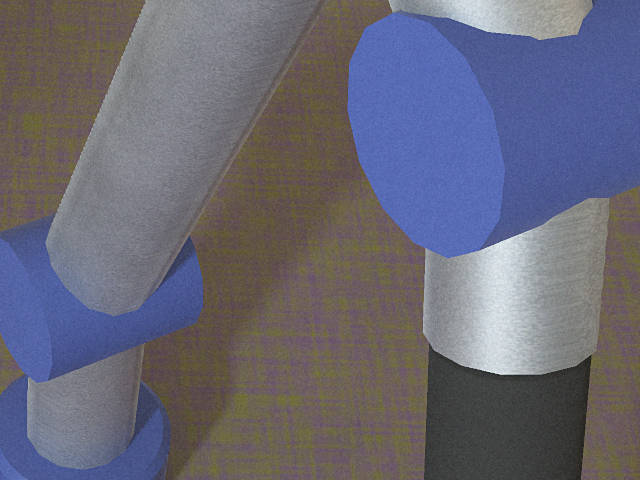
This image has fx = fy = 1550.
The spot at pixel <193, 47> is less than 27 centimetres from camera, true?
a. Yes
b. No
=> b
The spot at pixel <284, 14> is less than 30 centimetres from camera, true?
a. No
b. Yes
=> a
The spot at pixel <181, 324> is less than 100 centimetres from camera, true?
a. Yes
b. No
=> a
